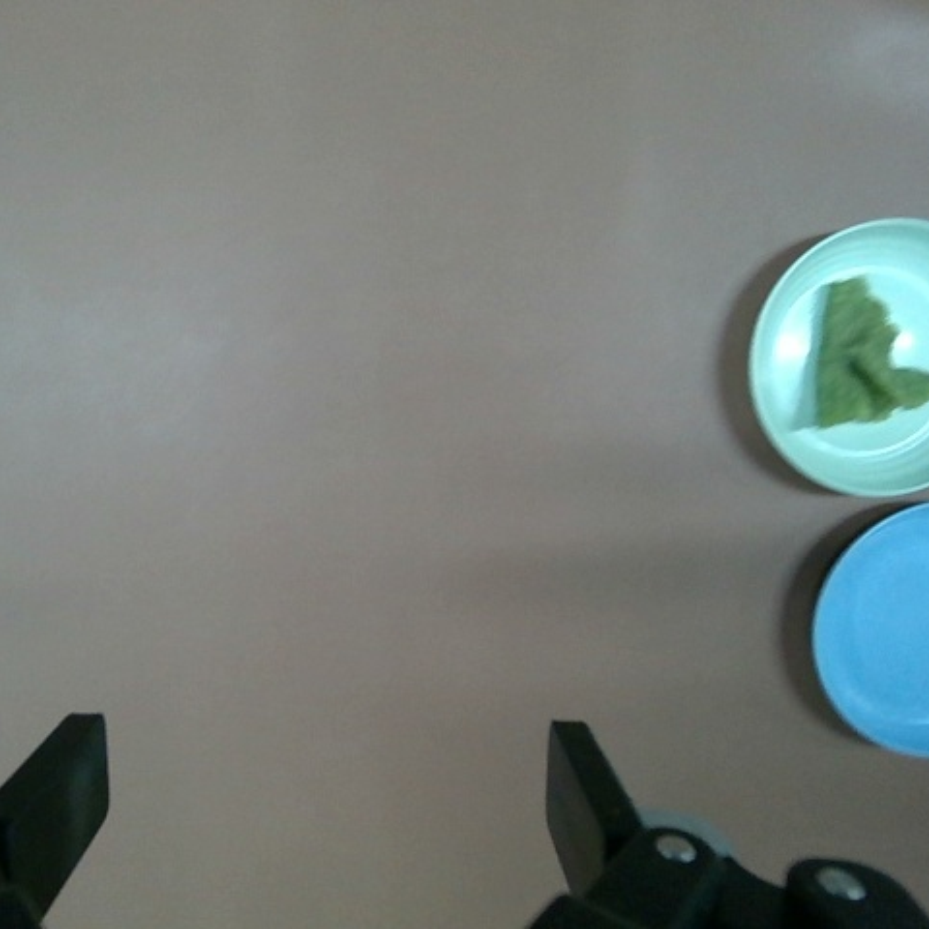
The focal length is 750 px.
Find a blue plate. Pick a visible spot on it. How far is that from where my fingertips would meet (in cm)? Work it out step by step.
Where the fingertips would meet: at (328, 756), depth ~ 16.4 cm
Blue plate: at (900, 629), depth ~ 57.0 cm
Forward = object depth - fingertip depth = 57.0 - 16.4 = 40.6 cm
Right of the fingertips ~ 41.3 cm
Down from the fingertips ~ 5.8 cm
Straight-line distance = sqrt(forward**2 + right**2 + down**2) = sqrt(40.6**2 + 41.3**2 + 5.8**2) = 58.2 cm
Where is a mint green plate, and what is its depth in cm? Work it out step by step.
Position in the image: (922, 266)
Opposite edges: (869, 223), (869, 494)
Size in pixels = 494 - 223 = 271 px
True size ~ 19.5 cm
Distance = focal length * true size / size in pixels = 750 * 19.5 / 271 = 54.0 cm
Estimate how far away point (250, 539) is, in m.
0.573
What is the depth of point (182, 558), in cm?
57.5
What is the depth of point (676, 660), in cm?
58.2
